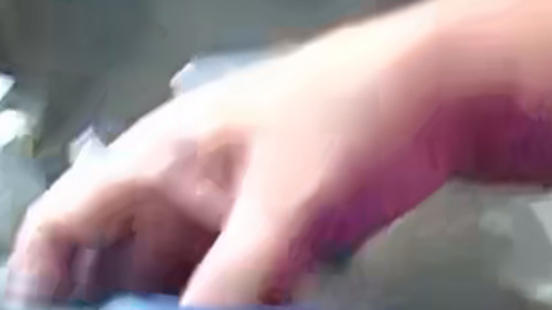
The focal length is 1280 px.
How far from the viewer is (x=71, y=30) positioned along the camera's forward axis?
4.953ft

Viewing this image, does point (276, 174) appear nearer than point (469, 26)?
Yes

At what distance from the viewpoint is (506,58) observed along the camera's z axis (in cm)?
34.6

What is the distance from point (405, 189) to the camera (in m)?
0.338

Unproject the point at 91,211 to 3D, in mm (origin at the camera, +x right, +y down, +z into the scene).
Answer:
(-50, 15, 344)

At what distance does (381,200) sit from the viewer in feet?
1.088

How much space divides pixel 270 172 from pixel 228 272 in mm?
28

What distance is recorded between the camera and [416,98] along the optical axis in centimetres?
33.7

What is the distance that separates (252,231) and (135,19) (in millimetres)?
1200

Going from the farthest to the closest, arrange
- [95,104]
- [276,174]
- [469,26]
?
[95,104]
[469,26]
[276,174]

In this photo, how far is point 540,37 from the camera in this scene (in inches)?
13.77

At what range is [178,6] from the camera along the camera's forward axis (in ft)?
4.761

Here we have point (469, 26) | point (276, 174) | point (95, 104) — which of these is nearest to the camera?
point (276, 174)

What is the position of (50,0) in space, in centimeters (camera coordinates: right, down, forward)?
(-26.4, -18.1, 148.8)

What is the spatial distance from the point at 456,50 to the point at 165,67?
119.0cm

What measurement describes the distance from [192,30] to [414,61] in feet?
3.749

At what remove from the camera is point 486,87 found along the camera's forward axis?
344 mm

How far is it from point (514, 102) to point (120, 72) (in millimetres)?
1238

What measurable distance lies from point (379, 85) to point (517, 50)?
1.57 inches

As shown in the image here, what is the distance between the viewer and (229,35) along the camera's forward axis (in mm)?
1473

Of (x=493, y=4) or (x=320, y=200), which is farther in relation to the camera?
(x=493, y=4)

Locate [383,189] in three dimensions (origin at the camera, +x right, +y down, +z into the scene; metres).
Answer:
(0.027, 0.009, 0.331)
